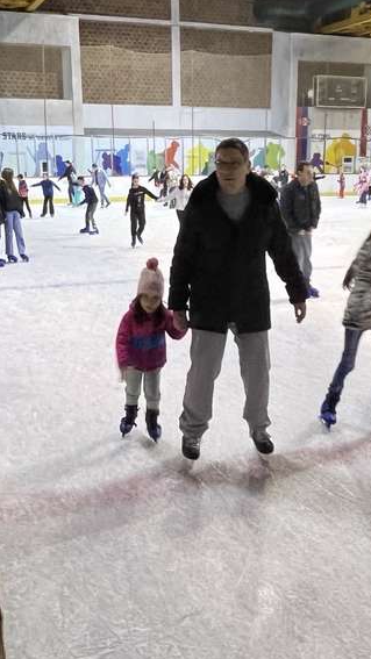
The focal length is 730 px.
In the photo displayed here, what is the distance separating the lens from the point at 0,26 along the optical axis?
823 inches

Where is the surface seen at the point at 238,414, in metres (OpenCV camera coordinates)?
(0.31, 0.50, 4.18)

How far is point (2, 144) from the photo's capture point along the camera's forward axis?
66.1 ft

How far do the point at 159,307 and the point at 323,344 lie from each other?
98.9 inches

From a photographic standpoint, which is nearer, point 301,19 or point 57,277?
point 57,277

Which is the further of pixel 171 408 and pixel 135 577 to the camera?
pixel 171 408

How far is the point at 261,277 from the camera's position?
3.23 m

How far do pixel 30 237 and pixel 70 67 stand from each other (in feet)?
33.7

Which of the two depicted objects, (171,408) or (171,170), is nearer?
(171,408)

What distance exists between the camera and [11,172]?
11.5m

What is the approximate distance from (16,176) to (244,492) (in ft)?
55.5

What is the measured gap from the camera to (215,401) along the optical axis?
4390 mm

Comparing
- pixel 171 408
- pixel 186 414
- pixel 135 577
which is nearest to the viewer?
pixel 135 577

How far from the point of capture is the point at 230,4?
24116mm

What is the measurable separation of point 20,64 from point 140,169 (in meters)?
4.50

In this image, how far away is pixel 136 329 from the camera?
3.59m

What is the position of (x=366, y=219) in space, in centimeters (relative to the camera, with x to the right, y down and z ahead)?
(395, -238, 1592)

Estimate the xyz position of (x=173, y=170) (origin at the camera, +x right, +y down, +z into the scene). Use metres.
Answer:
(-0.29, -4.00, 18.74)

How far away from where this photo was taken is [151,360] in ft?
11.9

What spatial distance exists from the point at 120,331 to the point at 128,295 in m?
4.11

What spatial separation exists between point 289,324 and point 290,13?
20.9m

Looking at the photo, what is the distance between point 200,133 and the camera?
76.4ft

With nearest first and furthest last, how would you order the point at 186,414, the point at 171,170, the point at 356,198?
the point at 186,414 < the point at 171,170 < the point at 356,198
